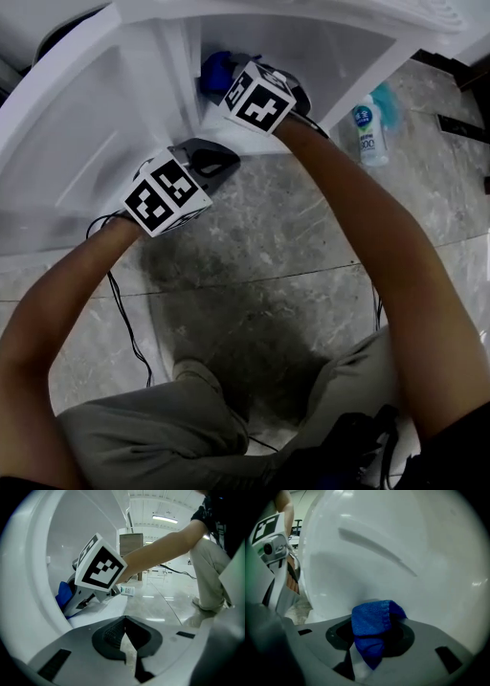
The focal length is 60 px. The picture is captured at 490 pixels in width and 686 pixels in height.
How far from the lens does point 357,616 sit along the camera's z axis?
7.8cm

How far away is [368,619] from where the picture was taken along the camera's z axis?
7.2cm
